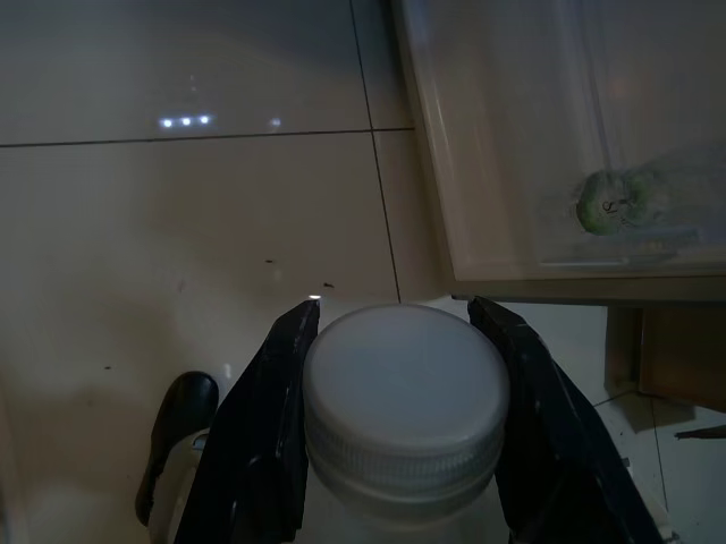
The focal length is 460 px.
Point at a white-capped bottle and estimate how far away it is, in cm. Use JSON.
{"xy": [407, 391], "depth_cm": 7.4}
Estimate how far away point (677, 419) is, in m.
0.997
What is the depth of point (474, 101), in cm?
65.8
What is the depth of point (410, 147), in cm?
79.1
